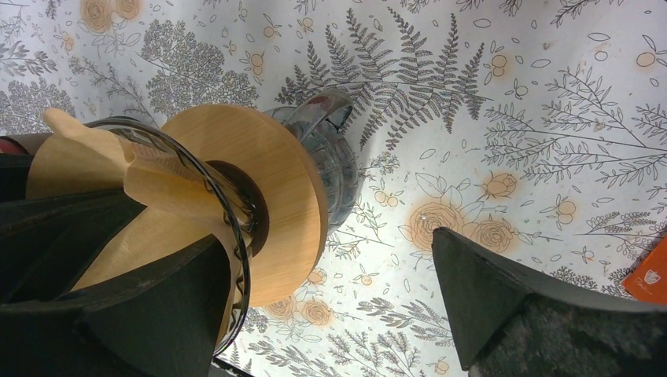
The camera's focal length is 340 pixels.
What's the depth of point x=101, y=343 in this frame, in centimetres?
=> 6.3 centimetres.
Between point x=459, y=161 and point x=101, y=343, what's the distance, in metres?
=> 0.231 metres.
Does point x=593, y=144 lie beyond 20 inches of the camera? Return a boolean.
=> False
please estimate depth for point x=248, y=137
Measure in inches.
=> 6.9 inches.
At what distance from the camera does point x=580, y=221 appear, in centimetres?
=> 22.9 centimetres.
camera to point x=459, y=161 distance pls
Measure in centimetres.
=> 24.5 centimetres.
